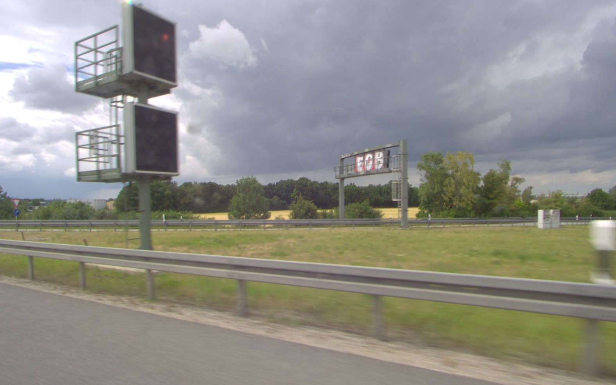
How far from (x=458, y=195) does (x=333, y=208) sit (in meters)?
19.4

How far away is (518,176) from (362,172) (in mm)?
46937

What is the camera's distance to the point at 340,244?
57.0 ft

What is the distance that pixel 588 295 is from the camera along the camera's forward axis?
7.30 m

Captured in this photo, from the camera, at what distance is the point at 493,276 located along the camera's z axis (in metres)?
9.63

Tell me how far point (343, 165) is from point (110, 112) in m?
33.3

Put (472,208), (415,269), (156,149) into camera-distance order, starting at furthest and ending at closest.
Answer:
(472,208)
(415,269)
(156,149)

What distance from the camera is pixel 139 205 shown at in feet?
31.4

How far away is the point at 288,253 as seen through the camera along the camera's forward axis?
14122 mm

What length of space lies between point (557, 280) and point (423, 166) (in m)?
50.2

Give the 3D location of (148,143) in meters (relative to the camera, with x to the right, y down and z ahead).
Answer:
(-3.90, -1.16, 9.24)

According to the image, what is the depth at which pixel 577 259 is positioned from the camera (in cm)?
1246

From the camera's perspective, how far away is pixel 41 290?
6.87 metres

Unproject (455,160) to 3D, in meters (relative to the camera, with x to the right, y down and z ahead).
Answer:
(21.34, -4.36, 57.08)

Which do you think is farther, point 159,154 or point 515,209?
point 515,209

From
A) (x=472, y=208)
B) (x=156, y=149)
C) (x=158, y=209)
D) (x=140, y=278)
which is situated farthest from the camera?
(x=472, y=208)

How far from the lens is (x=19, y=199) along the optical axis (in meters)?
40.9

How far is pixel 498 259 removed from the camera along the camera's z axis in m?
11.6

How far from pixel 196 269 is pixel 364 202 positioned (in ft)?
138

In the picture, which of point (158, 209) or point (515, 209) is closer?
point (158, 209)

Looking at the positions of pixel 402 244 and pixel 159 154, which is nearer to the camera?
pixel 159 154

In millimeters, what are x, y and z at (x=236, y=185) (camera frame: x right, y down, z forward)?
(-8811, -773, 46738)

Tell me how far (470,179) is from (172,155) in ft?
168
